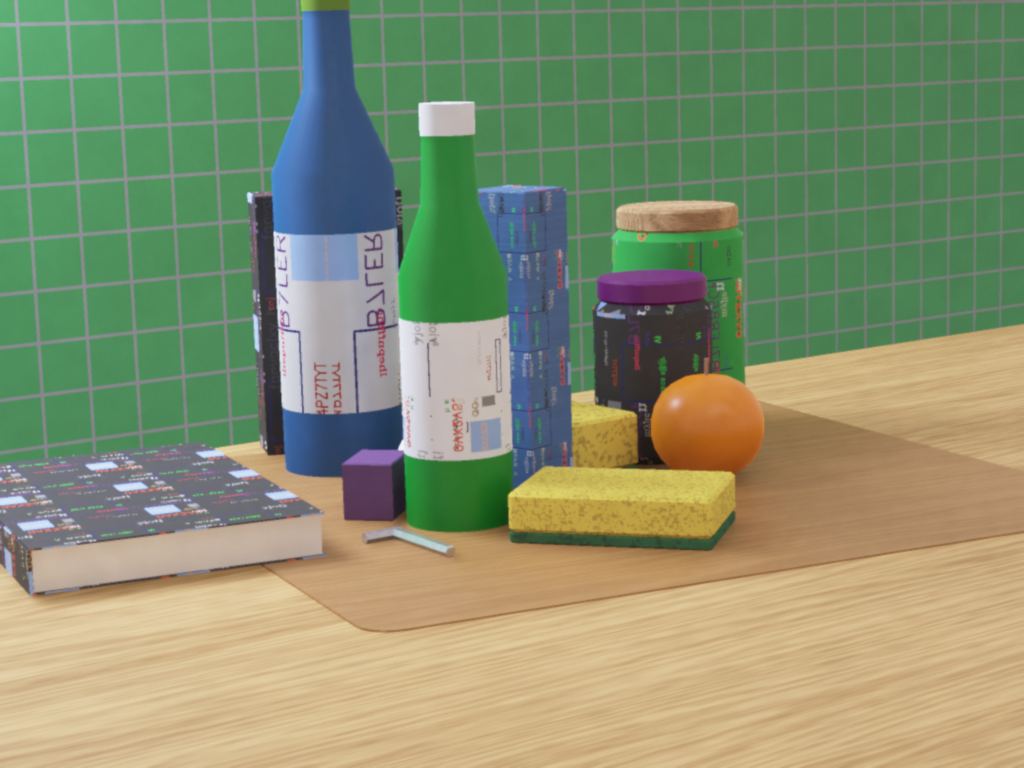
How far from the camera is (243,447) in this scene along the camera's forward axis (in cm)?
141.2

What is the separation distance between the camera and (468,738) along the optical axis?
2.676 ft

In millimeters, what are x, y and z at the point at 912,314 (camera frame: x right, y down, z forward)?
(437, -76, 2301)

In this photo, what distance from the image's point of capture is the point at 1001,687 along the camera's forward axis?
859 mm

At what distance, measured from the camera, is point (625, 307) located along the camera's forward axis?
129.7cm

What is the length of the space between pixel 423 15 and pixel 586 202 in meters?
0.254

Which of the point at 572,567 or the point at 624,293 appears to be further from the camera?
the point at 624,293

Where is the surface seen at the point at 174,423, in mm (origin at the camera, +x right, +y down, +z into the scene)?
(-287, 34, 1793)

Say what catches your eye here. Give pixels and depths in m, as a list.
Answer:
- bottle (335,263): 1.279 m
- block (374,485): 1.177 m

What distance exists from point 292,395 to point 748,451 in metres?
0.284

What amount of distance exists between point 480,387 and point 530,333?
65 millimetres

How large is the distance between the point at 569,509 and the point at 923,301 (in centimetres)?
128.2

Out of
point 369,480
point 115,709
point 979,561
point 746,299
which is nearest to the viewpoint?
point 115,709

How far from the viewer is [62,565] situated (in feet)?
3.440

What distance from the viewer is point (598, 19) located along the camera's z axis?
2005 millimetres

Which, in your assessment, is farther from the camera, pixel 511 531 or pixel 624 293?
pixel 624 293

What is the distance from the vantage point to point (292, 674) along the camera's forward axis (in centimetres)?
90.5

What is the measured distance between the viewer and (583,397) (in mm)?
1565
